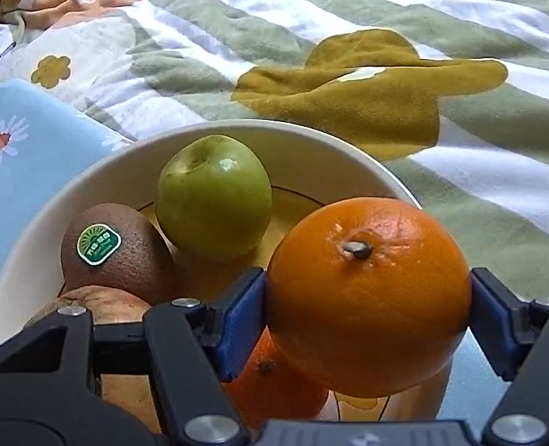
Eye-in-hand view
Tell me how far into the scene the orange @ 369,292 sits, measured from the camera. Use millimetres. 115 mm.
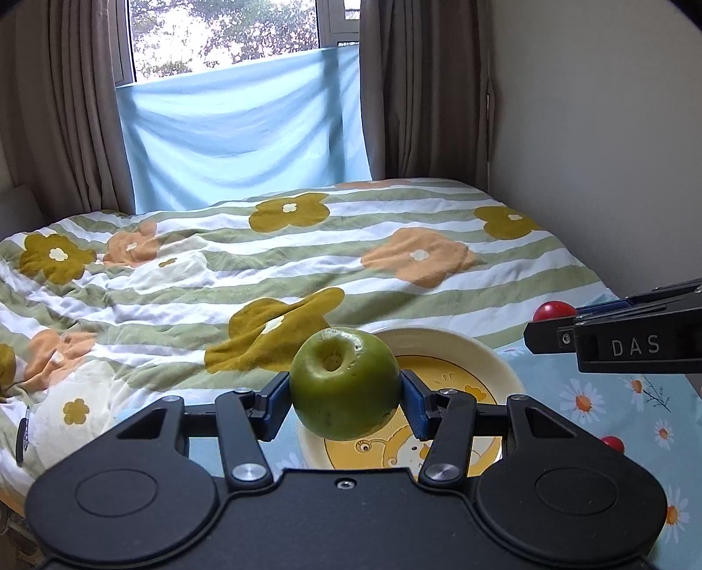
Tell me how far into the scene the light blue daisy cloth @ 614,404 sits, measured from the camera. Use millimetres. 257 mm.
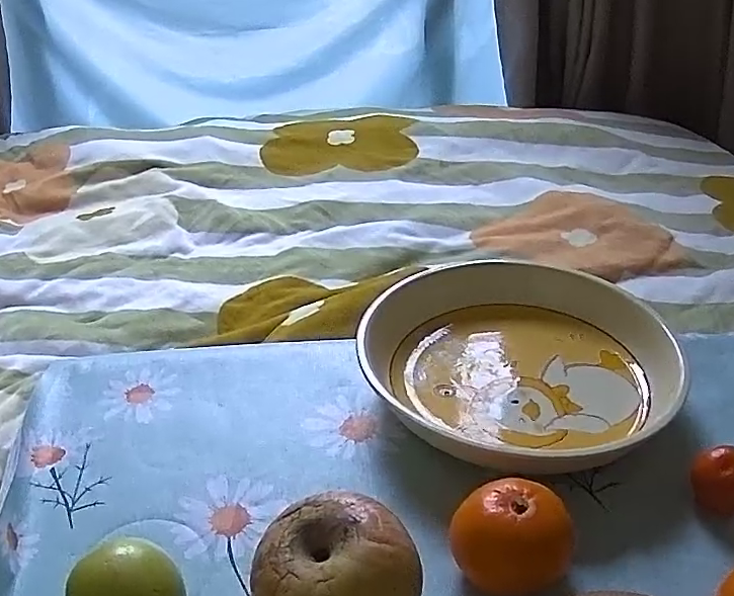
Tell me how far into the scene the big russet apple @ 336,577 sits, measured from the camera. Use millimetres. 273 mm.
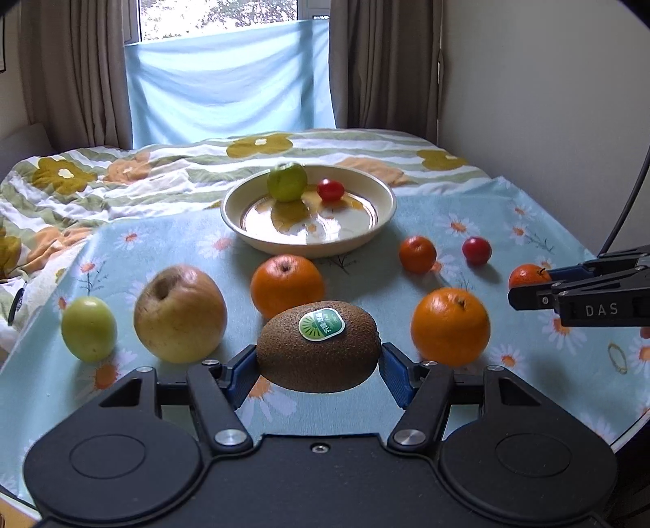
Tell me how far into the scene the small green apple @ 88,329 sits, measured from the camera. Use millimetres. 186 mm.
